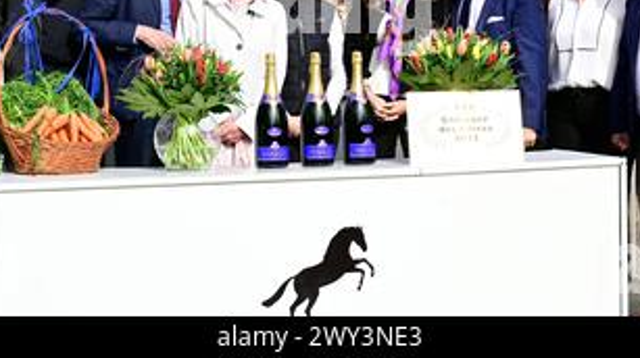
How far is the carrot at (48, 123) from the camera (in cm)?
444.7
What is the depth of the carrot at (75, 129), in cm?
446.9
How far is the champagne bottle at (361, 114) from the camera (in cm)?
477.3
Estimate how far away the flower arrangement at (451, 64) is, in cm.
477.0
